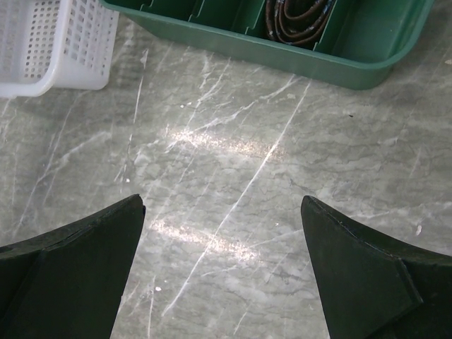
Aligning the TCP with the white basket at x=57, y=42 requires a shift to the left.
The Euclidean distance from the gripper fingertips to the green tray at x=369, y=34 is 24 cm.
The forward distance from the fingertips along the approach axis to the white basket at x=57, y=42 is 19 cm.
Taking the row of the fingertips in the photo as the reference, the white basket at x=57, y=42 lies above it.
